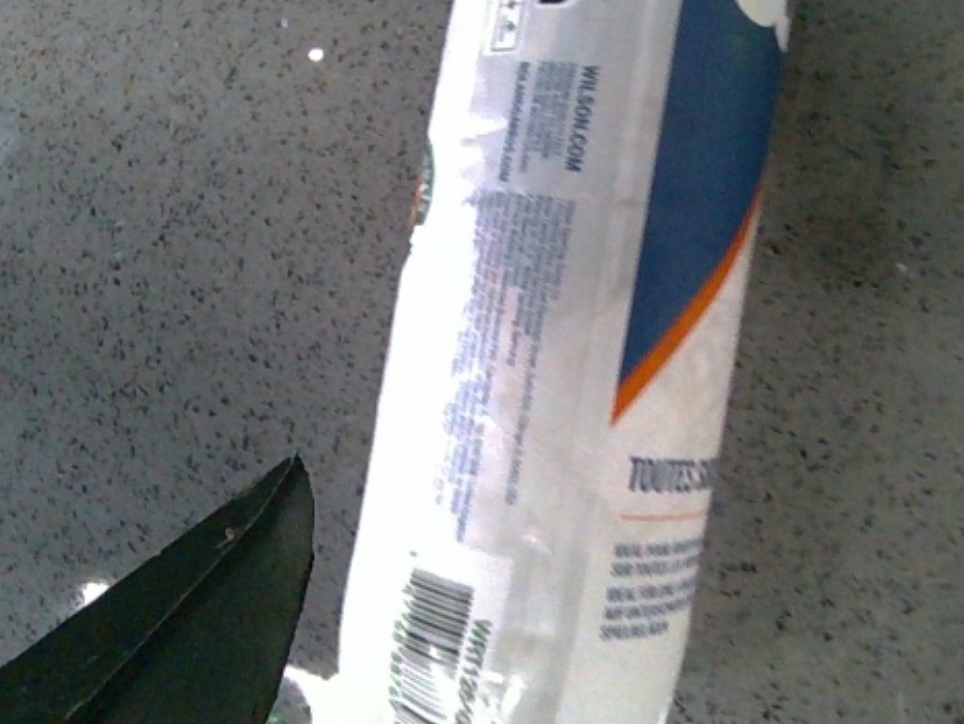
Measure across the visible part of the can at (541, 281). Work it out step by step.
True span ~ 6.7 cm
Endpoints: (408, 258), (738, 315)
Apparent span = sqrt((738 - 408)**2 + (315 - 258)**2) = 335 px
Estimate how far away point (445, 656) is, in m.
0.149
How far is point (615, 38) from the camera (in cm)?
14.9
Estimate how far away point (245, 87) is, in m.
0.260
